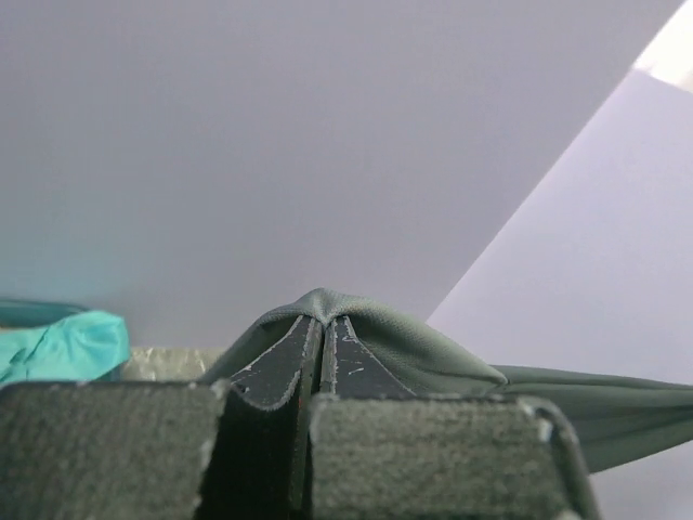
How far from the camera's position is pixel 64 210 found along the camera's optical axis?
59.1cm

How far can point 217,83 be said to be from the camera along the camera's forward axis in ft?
1.832

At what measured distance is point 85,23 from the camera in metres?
0.466

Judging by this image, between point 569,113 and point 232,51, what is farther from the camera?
point 569,113

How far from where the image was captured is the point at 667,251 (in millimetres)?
747

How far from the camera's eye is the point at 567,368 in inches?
33.72

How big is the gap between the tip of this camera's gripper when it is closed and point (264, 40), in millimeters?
510

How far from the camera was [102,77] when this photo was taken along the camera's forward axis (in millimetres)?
505

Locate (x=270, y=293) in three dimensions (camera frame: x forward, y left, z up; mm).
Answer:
(860, 151, -61)

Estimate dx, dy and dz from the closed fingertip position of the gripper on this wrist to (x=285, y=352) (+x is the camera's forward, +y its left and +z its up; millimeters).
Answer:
(-52, 8, -3)

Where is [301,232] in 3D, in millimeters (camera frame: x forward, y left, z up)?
(784, 80, 56)

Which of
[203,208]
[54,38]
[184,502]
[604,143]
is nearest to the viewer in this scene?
[184,502]

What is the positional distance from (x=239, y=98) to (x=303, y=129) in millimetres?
108

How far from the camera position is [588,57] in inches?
30.40

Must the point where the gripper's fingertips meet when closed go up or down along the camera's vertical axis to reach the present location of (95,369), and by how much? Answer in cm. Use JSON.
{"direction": "down", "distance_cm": 14.6}

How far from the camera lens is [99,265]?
0.668m

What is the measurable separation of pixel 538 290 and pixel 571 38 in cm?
49.6

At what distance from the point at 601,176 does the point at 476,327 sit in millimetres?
432

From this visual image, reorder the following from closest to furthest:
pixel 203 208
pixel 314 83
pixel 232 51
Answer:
pixel 232 51 → pixel 314 83 → pixel 203 208

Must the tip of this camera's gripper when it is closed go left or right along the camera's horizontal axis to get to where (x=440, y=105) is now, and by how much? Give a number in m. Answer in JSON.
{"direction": "right", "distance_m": 0.167}

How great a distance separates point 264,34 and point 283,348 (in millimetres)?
548

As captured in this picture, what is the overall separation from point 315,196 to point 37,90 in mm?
408

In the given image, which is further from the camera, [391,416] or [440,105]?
[440,105]

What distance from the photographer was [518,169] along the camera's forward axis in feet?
2.958

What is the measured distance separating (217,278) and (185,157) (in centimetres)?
25.0

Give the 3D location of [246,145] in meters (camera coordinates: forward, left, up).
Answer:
(0.631, 0.147, 0.175)

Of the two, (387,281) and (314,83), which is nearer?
(314,83)
